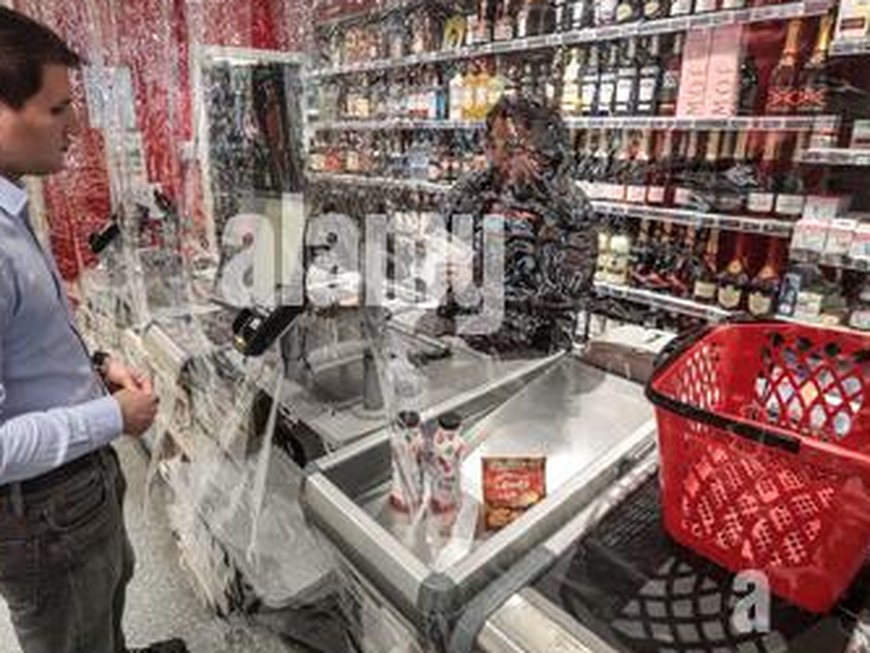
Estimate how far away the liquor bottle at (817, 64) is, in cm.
205.1
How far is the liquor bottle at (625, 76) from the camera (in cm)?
246.1
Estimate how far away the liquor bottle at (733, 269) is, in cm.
241.2
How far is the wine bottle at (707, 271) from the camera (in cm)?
247.5
